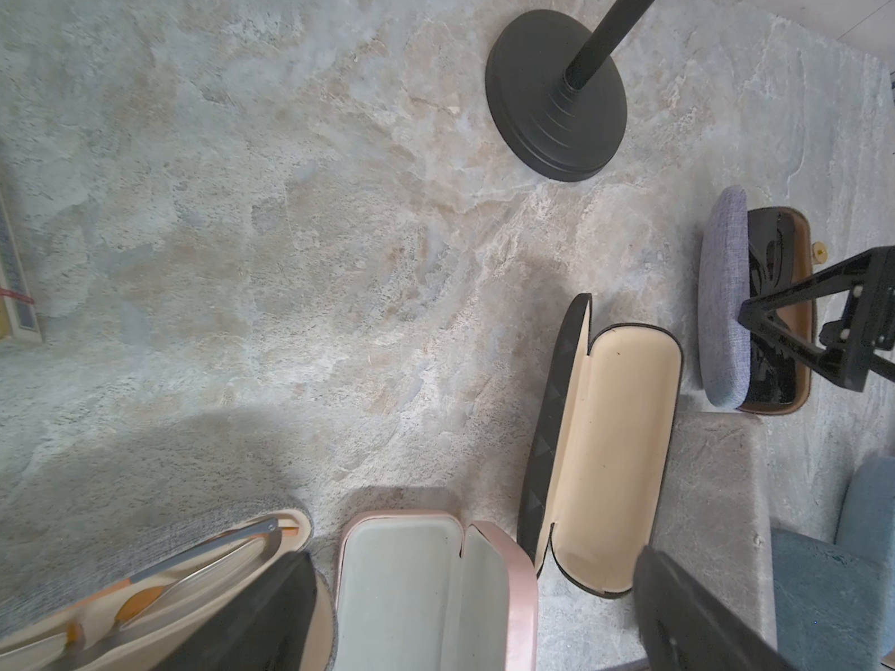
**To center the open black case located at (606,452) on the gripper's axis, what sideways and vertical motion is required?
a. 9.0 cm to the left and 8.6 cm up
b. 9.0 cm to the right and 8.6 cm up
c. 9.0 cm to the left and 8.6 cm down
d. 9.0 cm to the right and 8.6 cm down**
d

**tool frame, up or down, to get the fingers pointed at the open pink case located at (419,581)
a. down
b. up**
a

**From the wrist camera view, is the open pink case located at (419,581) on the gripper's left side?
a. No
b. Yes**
b

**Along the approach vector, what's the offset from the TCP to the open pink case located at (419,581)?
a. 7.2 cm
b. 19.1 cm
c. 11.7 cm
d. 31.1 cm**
a

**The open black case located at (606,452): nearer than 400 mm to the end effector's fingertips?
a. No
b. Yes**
b

